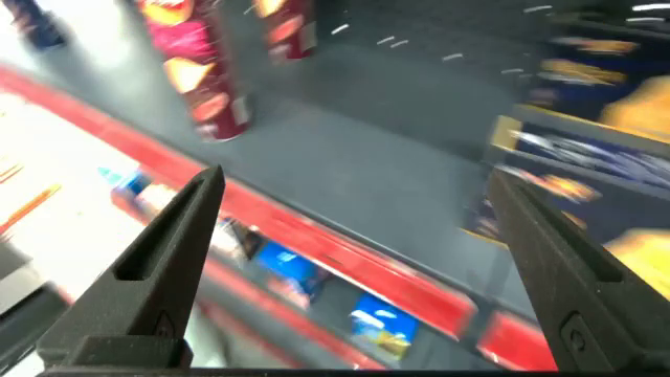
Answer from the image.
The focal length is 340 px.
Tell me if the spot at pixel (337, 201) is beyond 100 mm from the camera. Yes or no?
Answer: yes
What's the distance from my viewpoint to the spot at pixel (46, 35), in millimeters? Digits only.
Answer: 555
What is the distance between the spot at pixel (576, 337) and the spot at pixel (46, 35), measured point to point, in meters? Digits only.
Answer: 0.765
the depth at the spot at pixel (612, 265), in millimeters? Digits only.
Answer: 79
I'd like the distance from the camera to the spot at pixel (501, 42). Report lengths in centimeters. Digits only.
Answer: 45.9
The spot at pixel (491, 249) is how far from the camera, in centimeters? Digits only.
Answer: 28.9
